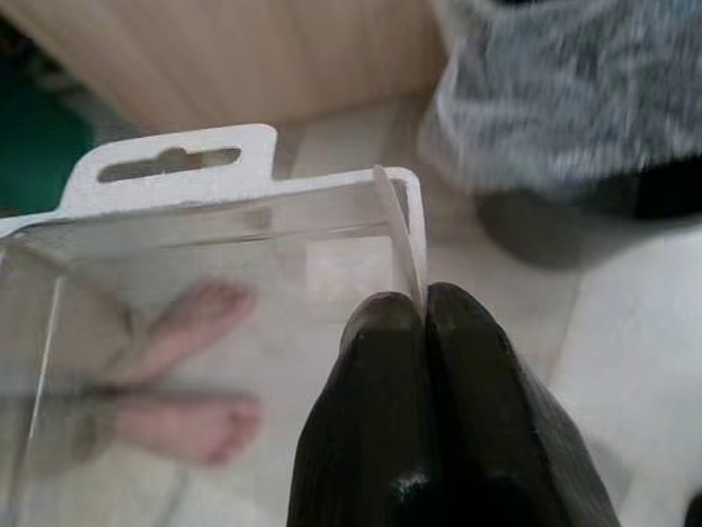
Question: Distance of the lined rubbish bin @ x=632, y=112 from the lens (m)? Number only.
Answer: 0.443

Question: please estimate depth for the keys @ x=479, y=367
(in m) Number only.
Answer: Not in view.

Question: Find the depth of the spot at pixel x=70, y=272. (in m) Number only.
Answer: 0.145

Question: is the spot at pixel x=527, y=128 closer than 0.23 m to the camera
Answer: No.

